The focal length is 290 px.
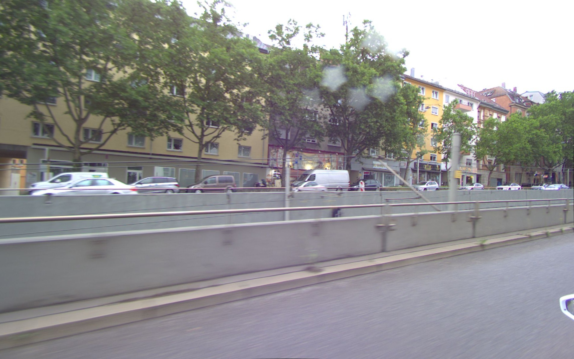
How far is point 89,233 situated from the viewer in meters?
10.9

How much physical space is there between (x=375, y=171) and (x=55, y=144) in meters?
41.4

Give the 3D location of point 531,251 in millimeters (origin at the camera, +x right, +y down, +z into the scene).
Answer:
(5479, 1513, 6646)

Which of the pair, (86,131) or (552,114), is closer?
(86,131)

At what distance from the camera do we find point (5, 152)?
96.4 ft

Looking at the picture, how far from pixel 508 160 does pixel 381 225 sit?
6615cm

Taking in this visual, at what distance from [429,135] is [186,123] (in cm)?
4337

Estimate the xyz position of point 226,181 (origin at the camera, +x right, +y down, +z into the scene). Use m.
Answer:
(-5.56, 0.01, 25.96)

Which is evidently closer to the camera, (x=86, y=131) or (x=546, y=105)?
(x=86, y=131)

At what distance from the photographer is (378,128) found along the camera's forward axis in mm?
35841

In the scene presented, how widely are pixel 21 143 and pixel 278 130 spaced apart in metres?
23.8

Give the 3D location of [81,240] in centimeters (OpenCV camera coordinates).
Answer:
(-758, 206, 1074)

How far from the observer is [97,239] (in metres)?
11.0

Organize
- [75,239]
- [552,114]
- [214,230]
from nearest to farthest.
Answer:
[75,239] < [214,230] < [552,114]

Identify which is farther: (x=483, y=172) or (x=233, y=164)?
(x=483, y=172)

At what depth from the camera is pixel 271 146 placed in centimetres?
3776

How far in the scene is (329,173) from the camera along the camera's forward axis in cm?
3136

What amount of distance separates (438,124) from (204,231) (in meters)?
53.3

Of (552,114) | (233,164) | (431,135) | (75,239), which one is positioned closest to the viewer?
(75,239)

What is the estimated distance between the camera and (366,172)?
165 ft

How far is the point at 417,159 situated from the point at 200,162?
1469 inches

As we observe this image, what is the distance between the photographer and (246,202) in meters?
14.0

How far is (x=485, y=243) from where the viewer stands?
7.07 meters
